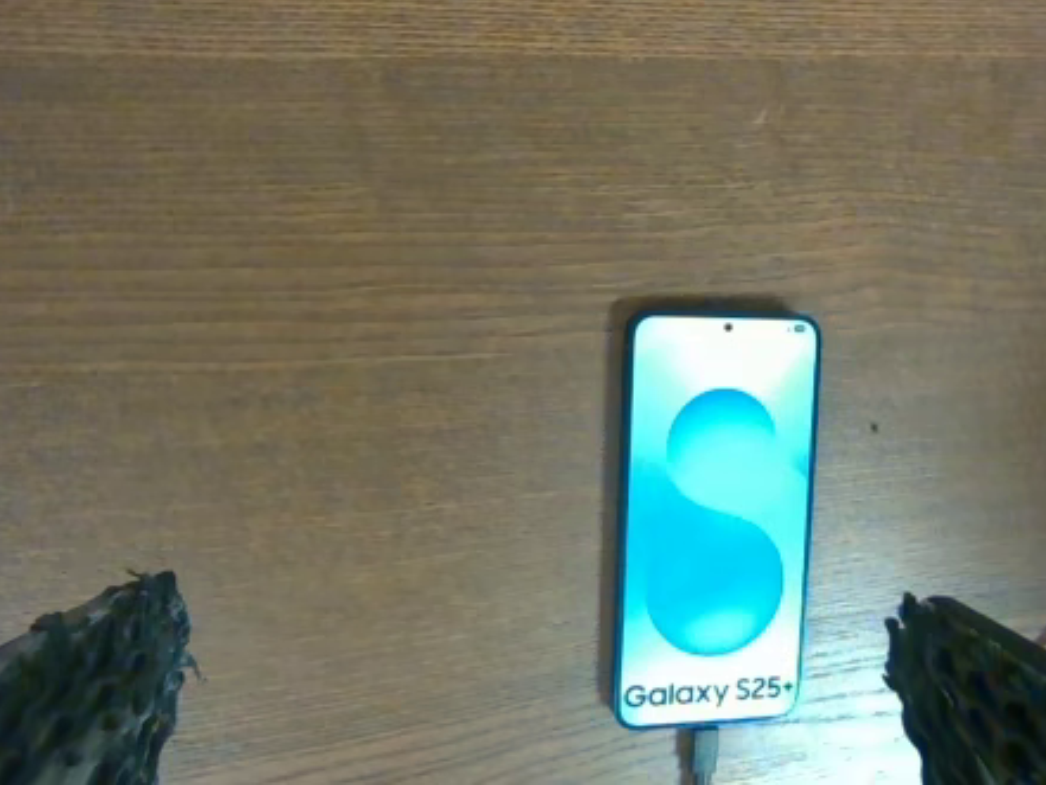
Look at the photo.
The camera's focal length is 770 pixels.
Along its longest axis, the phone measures 15.7 cm.
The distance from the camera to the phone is 28.7 cm.
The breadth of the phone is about 7.5 cm.
